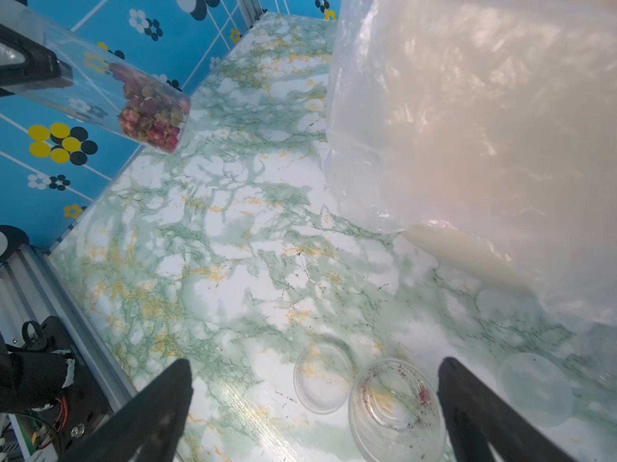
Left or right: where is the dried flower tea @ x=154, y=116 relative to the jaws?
Left, judging by the image.
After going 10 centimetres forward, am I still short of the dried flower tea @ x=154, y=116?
Yep.
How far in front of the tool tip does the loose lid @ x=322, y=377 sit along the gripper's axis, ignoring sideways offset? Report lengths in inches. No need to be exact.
Estimated 5 inches.
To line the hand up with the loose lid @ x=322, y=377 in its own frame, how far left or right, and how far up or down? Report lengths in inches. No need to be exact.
Aligning the claw with the loose lid @ x=322, y=377 in gripper coordinates takes 1 inch to the right and 7 inches down.
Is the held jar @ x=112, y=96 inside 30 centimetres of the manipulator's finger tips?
Yep.
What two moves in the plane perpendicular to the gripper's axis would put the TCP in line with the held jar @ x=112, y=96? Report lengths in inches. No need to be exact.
The in-plane displacement from the gripper axis to the held jar @ x=112, y=96 amounts to 7 inches to the left and 3 inches up.
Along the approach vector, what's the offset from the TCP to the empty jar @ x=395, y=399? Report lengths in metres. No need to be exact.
Roughly 0.10 metres.
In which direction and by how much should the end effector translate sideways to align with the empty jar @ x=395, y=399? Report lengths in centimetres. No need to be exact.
9 centimetres to the right.
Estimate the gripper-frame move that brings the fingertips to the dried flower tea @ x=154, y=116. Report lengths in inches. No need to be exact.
You'd move 6 inches to the left, 3 inches up and 7 inches forward.
